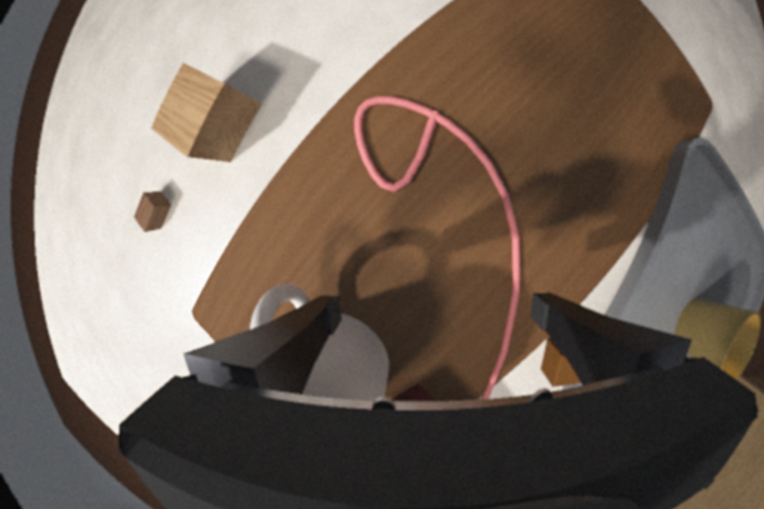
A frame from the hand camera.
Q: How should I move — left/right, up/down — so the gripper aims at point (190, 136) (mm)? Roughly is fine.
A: 149 left, 96 up
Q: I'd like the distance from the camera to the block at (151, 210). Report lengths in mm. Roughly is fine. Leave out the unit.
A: 170
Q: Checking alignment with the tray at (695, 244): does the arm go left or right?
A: right
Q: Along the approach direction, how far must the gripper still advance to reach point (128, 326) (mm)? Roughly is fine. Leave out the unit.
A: 63
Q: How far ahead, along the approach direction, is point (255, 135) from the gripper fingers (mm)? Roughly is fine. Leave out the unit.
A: 64
